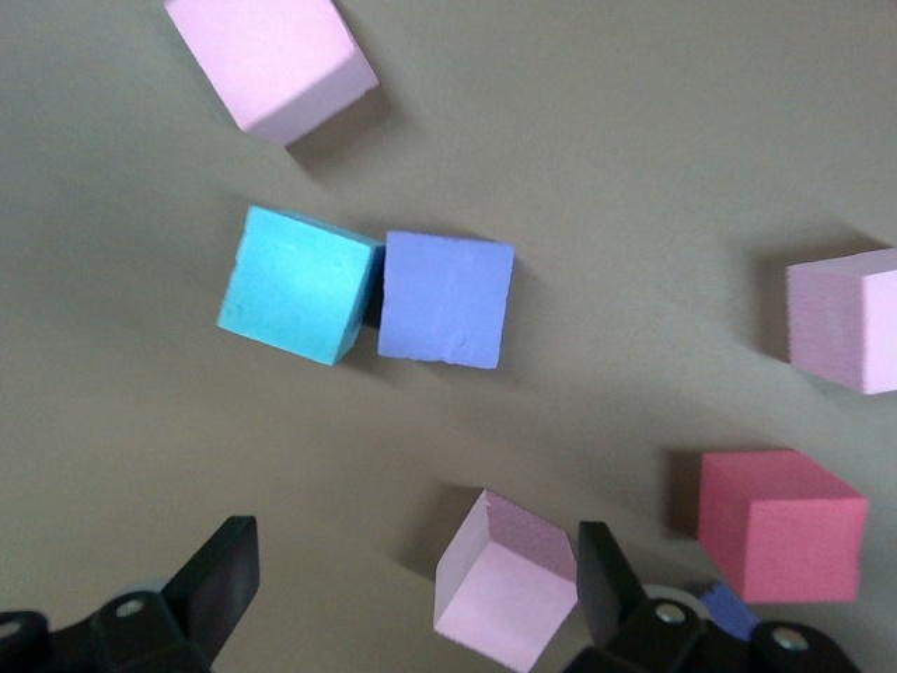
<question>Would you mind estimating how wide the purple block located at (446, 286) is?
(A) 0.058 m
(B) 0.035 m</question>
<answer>(A) 0.058 m</answer>
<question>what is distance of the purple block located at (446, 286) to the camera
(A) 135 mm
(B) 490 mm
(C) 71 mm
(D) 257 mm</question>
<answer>(D) 257 mm</answer>
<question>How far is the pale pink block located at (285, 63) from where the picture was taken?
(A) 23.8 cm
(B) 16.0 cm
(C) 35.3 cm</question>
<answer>(A) 23.8 cm</answer>
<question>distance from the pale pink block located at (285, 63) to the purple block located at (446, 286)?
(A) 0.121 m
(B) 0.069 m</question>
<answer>(A) 0.121 m</answer>
